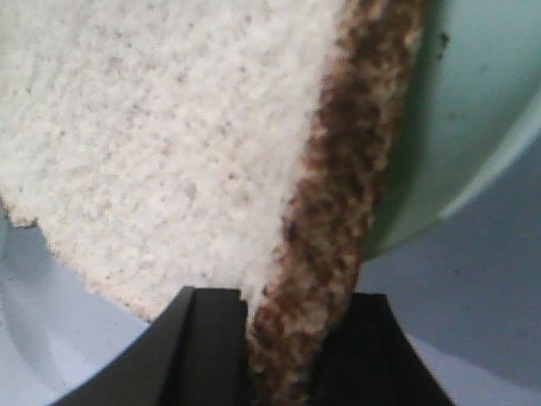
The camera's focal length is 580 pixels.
Query: Which lies at a shorter distance from the camera: the surface at (x=520, y=209) or the surface at (x=393, y=13)?
Result: Going with the surface at (x=393, y=13).
Query: How far is the surface at (x=520, y=209) from the surface at (x=423, y=93)? A rough figure will do.
Result: Around 3 centimetres, point to point.
Query: How far does the camera sit from the surface at (x=28, y=106)? A rough figure will do.
Result: Roughly 17 centimetres from the viewpoint.
Query: How much is the distance from the surface at (x=28, y=106) to the surface at (x=405, y=248)? A rough figure will do.
Result: Straight line: 12 centimetres.
